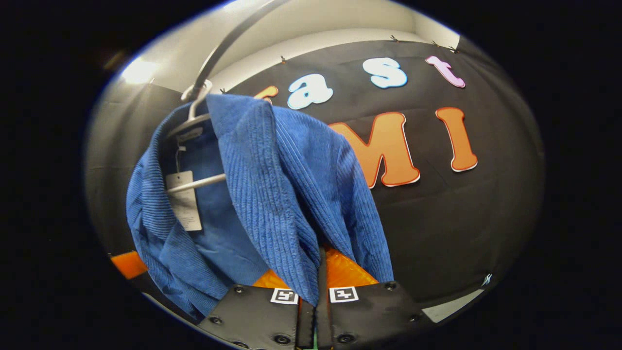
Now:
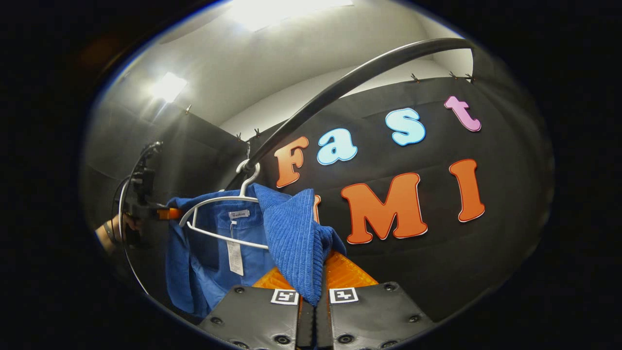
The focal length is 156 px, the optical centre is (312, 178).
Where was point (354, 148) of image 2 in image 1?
[330, 90]
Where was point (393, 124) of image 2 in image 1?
[371, 69]
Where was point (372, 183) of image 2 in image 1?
[352, 122]
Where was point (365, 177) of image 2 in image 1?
[343, 117]
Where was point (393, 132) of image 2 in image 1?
[372, 76]
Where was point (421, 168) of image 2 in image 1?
[406, 110]
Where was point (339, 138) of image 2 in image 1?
[312, 82]
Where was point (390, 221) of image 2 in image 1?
[377, 165]
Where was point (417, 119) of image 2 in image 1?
[397, 67]
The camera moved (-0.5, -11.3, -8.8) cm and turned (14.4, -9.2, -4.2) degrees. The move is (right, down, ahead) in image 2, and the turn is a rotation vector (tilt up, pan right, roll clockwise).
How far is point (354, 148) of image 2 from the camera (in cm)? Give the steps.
In image 1: (330, 90)
Lens distortion: too large to triangulate
Estimated depth ≈ 82.5 cm
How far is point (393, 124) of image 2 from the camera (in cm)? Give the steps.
In image 1: (371, 69)
Lens distortion: too large to triangulate
Estimated depth ≈ 73.6 cm
